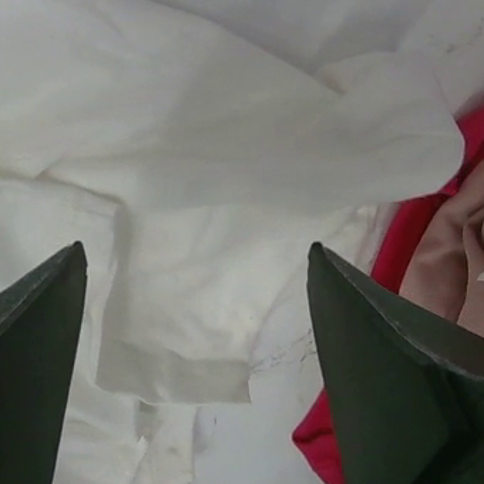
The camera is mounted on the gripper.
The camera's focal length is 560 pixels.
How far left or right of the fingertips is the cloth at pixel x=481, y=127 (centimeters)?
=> 11.6 to the right
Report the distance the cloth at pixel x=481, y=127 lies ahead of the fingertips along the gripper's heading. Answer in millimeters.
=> 82
